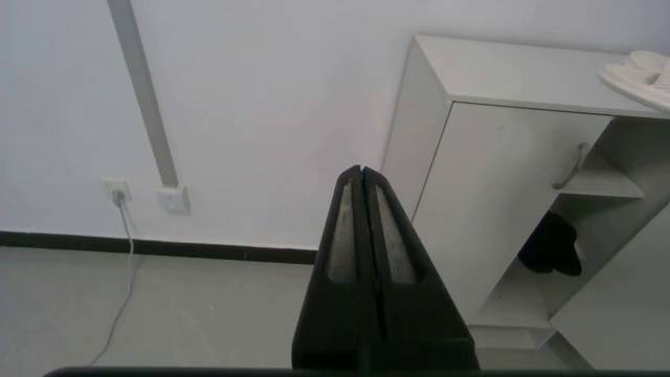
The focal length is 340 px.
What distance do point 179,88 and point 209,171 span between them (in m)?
0.26

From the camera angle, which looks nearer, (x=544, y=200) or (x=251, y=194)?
(x=544, y=200)

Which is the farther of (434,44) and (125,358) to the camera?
(125,358)

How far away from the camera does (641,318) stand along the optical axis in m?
0.83

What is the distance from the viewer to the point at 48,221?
1.18 metres

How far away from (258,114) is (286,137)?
0.10 metres

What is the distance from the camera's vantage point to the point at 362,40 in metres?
0.79

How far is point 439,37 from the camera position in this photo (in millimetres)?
782

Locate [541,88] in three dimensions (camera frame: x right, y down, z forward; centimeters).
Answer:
(37.0, -18.4, 59.8)

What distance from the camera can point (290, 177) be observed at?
1052 millimetres

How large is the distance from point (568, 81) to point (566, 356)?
1013mm

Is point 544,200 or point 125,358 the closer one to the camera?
point 544,200

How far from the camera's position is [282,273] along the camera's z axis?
1280 millimetres

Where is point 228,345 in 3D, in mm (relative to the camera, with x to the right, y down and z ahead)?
(-333, 489, 1087)

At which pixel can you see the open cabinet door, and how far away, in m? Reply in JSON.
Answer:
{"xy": [514, 199], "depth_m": 0.693}

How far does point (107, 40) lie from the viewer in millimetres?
786

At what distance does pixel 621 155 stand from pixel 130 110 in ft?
4.20

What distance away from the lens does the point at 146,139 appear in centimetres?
95.7
